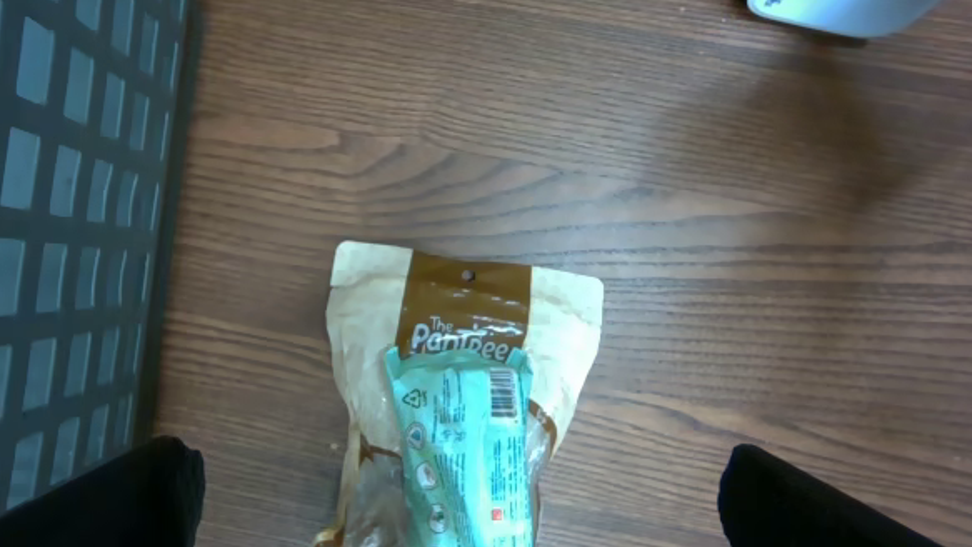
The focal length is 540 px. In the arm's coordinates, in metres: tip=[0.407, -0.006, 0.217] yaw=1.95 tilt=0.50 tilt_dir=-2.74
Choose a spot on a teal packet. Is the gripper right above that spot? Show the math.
Teal packet: at (479, 461)
Where the gripper would land: (455, 359)
Error right in the picture ≈ 0.013 m
Error up in the picture ≈ -0.049 m
Picture right, in the arm's axes = (cos(yaw), sin(yaw)) = (cos(1.95), sin(1.95)) = (-0.370, 0.929)
Picture up, in the arm's axes = (-sin(yaw), cos(yaw)) = (-0.929, -0.370)
Move = error right × picture right + error up × picture up = 0.013 × (-0.370, 0.929) + (-0.049) × (-0.929, -0.370) = (0.041, 0.030) m
New position = tip + move = (0.407, -0.006) + (0.041, 0.030) = (0.448, 0.024) m
Distance to move = √(0.041² + 0.030²) = 0.051 m
Lined up (within 0.02 m)? 0.051 ≥ 0.02, so no
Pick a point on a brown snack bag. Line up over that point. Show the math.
Brown snack bag: at (470, 311)
Where the gripper would land: (455, 359)
Error right in the picture ≈ 0.008 m
Error up in the picture ≈ 0.024 m
Picture right, in the arm's axes = (cos(yaw), sin(yaw)) = (cos(1.95), sin(1.95)) = (-0.370, 0.929)
Picture up, in the arm's axes = (-sin(yaw), cos(yaw)) = (-0.929, -0.370)
Move = error right × picture right + error up × picture up = 0.008 × (-0.370, 0.929) + 0.024 × (-0.929, -0.370) = (-0.025, -0.001) m
New position = tip + move = (0.407, -0.006) + (-0.025, -0.001) = (0.382, -0.007) m
Distance to move = √((-0.025)² + (-0.001)²) = 0.025 m
Lined up before moving (within 0.02 m)? 0.025 ≥ 0.02, so no
